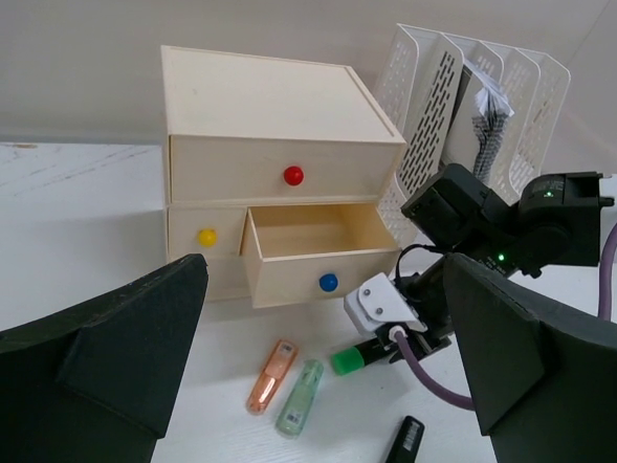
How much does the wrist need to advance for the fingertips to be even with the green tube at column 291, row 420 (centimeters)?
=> about 1.8 cm
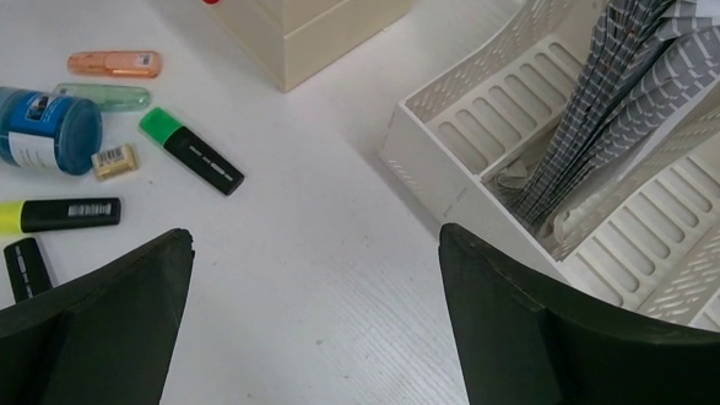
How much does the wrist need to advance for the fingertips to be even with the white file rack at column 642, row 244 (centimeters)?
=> about 14.1 cm
